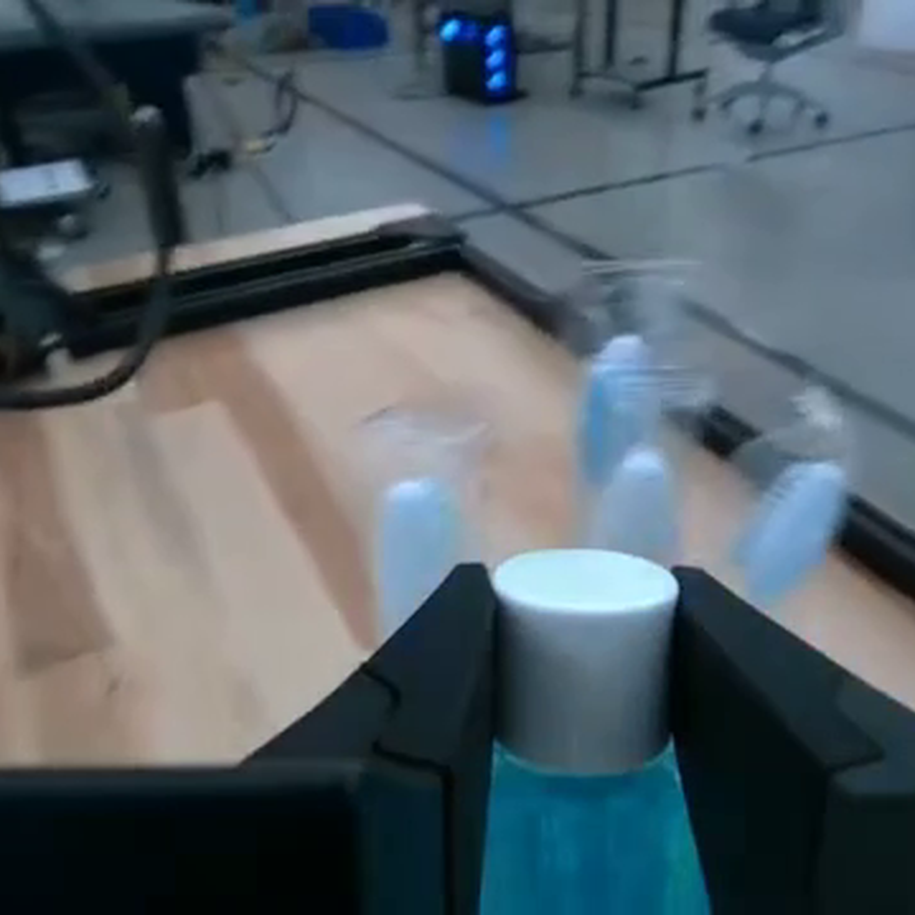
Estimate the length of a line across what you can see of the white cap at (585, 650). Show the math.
Physical size ≈ 2.6 cm
Edge pixels: (585, 550), (585, 773)
Apparent size = 773 - 550 = 223 px
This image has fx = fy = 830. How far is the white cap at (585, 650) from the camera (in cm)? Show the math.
Distance from the camera = focal length * physical size / apparent size = 830 * 2.6 / 223 = 9.7 cm
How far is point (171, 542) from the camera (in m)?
0.412
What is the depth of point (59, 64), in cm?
89.4
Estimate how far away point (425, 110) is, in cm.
476.0
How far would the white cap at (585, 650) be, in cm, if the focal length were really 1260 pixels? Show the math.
Distance from the camera = focal length * physical size / apparent size = 1260 * 2.6 / 223 = 14.7 cm
